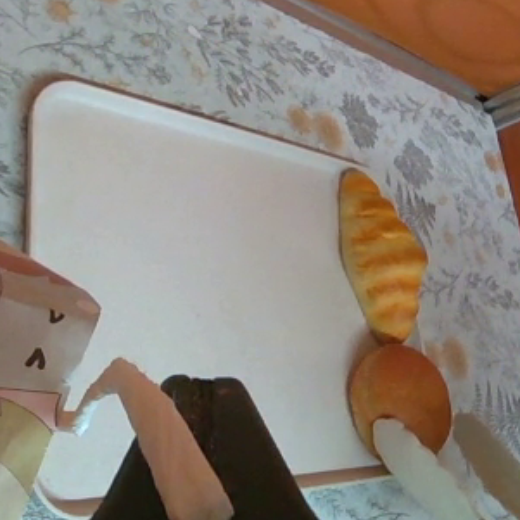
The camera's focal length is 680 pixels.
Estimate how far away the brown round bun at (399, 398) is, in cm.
56.2
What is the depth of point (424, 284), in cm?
65.7
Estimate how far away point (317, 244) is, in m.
0.57
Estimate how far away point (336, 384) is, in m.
0.53
